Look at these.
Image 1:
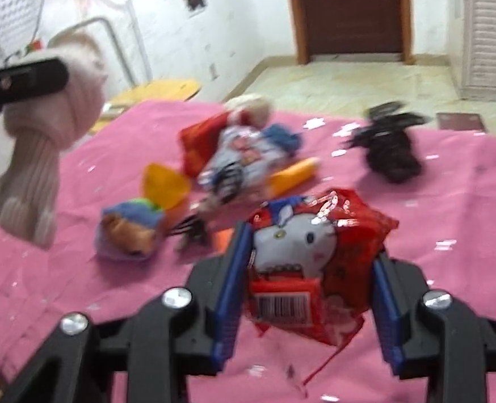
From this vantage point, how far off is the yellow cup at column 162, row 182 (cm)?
29.3
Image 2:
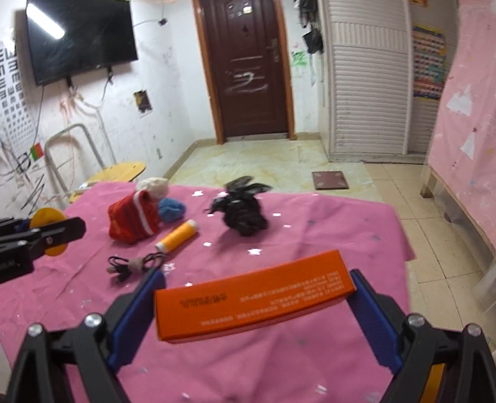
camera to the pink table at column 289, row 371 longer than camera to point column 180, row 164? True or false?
false
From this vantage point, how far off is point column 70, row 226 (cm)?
14.7
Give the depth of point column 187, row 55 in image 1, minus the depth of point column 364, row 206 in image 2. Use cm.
149.1
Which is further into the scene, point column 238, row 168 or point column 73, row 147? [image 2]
point column 238, row 168
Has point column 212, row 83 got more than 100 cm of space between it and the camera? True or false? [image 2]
true
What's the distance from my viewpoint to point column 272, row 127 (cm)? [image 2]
258.3
